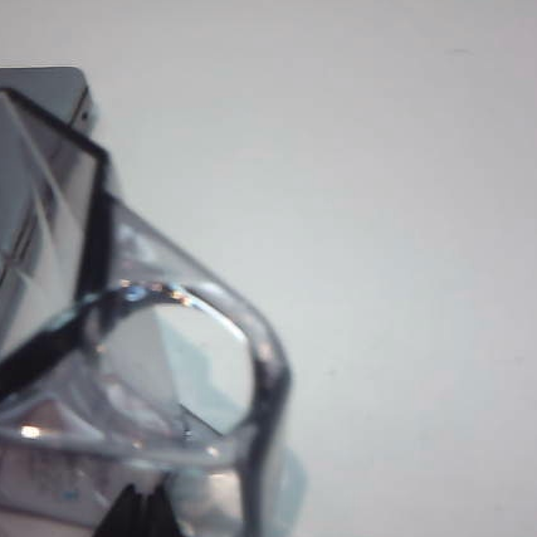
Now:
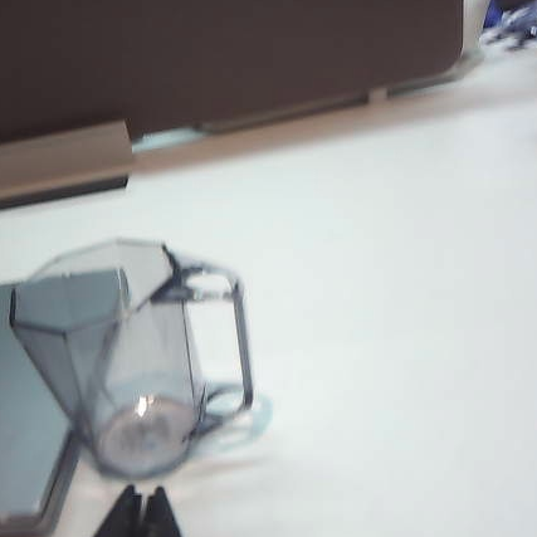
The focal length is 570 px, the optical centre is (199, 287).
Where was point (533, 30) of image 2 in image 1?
out of view
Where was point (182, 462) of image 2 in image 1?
hidden
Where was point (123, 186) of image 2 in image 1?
out of view
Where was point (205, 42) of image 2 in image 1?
out of view
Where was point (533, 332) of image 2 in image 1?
out of view
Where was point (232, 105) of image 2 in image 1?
out of view
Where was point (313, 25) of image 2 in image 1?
out of view
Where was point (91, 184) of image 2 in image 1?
out of view
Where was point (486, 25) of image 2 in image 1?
out of view
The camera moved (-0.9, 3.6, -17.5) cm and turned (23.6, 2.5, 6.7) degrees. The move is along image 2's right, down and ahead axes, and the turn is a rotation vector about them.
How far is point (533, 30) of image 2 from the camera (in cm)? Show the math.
Same point in image 1: out of view, so can't triangulate
Depth by eye ~ 87.5 cm
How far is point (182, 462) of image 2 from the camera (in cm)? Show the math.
Same point in image 1: hidden, so can't triangulate
Depth by eye ~ 29.5 cm
